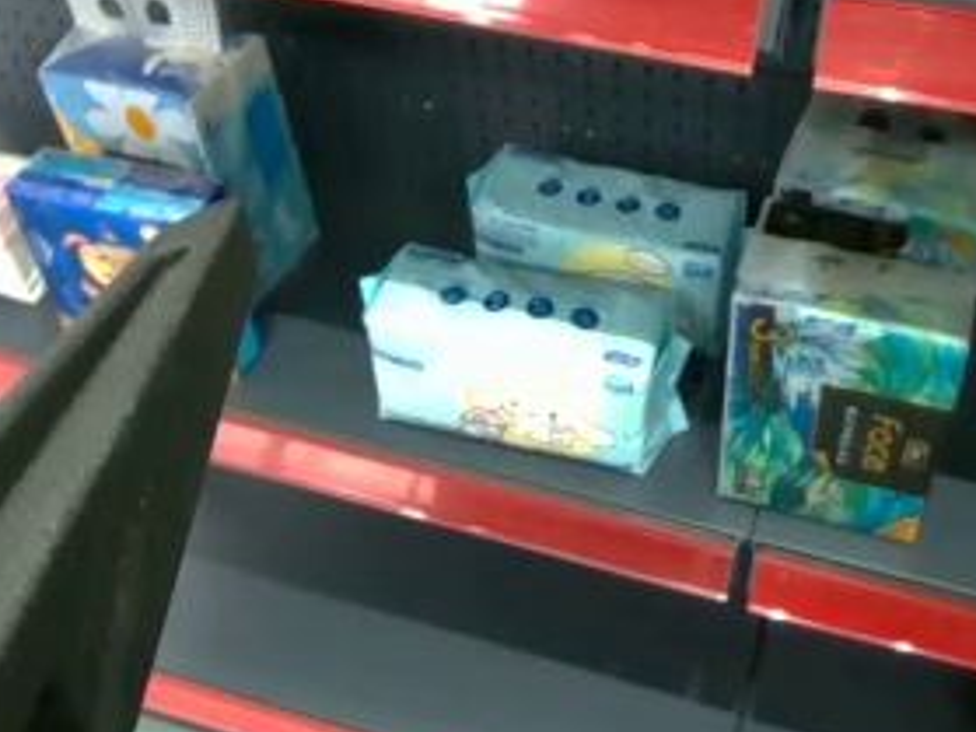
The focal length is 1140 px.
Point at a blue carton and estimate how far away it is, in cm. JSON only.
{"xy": [176, 106], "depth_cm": 77.2}
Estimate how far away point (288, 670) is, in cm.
104.6
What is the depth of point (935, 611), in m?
0.709
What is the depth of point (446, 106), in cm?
90.8
